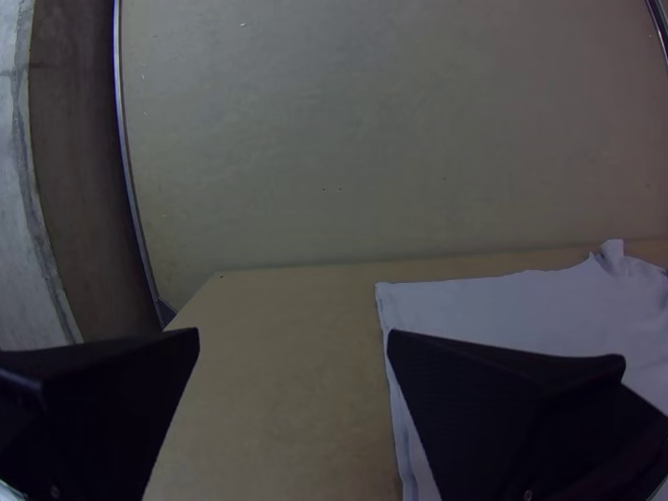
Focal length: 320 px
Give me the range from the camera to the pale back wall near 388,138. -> 0.529 m
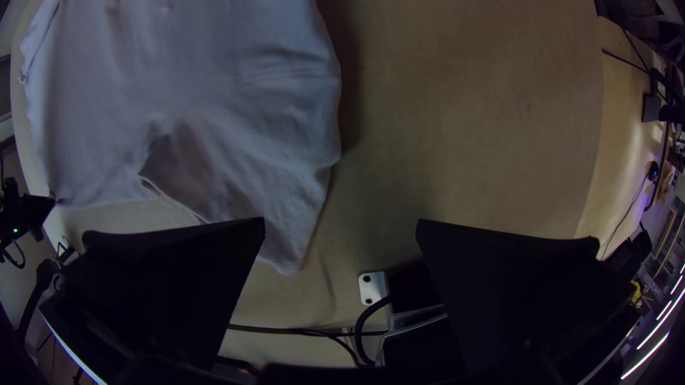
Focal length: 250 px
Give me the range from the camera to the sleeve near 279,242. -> 0.204 m
